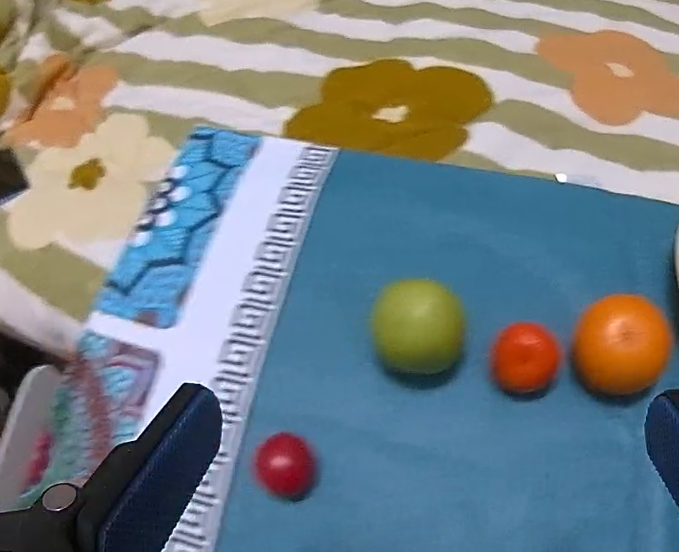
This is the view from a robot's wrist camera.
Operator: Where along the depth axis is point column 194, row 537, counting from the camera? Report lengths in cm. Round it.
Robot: 24 centimetres
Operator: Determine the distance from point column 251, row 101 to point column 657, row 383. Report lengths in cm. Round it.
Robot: 67 centimetres
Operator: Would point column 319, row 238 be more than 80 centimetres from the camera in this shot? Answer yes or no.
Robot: No
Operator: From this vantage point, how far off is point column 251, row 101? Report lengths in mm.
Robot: 745 millimetres
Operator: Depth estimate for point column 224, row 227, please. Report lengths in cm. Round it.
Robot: 36 centimetres
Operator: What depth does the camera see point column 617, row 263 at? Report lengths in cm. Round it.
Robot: 32 centimetres
